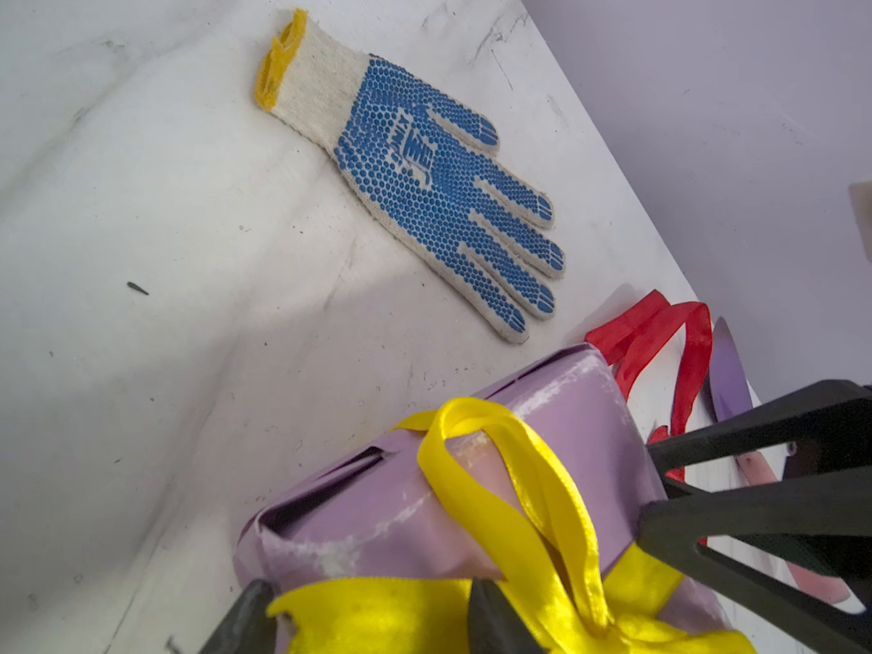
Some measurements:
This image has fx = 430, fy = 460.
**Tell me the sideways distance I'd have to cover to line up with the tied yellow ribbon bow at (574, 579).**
I'd say 4.9 cm right.

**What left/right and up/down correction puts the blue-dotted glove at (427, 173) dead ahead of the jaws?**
Adjust 2.8 cm right and 6.4 cm up.

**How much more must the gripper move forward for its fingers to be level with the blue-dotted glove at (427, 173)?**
Approx. 21.2 cm.

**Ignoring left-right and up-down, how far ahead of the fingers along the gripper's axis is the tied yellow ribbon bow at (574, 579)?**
Approximately 1.1 cm.

